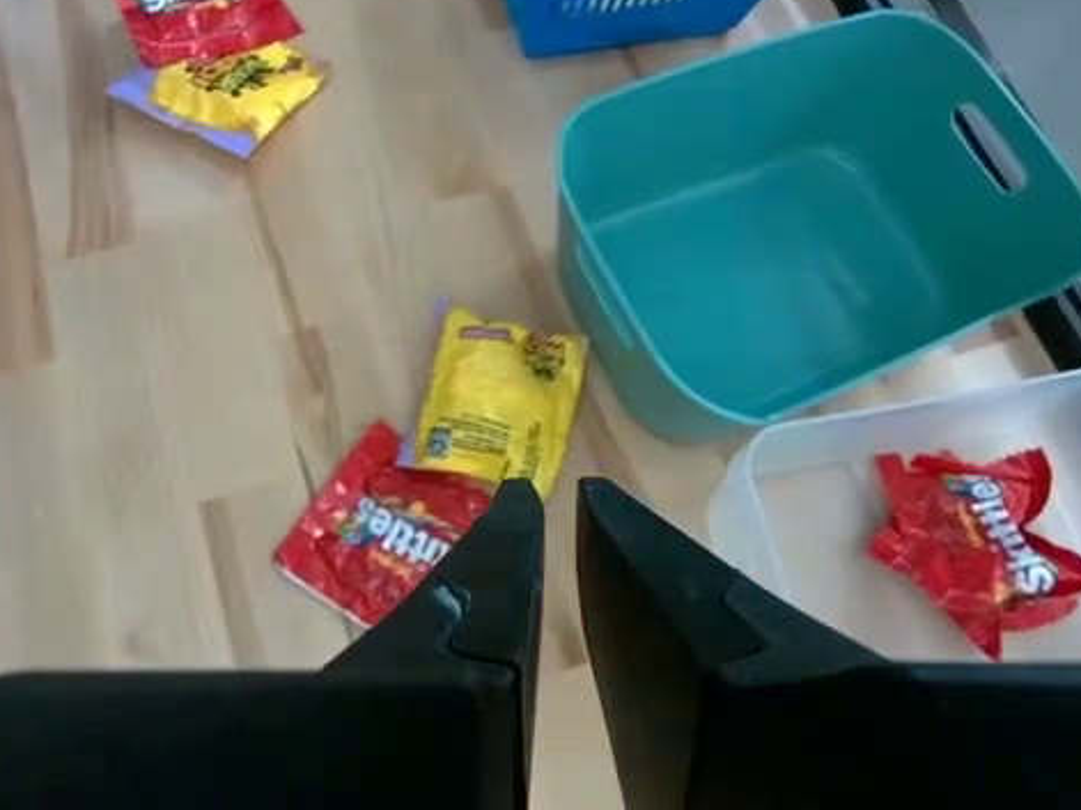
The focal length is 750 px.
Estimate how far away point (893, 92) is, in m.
0.352
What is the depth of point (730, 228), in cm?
37.0
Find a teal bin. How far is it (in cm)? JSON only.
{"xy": [818, 214], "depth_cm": 37.7}
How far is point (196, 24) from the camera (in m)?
0.370
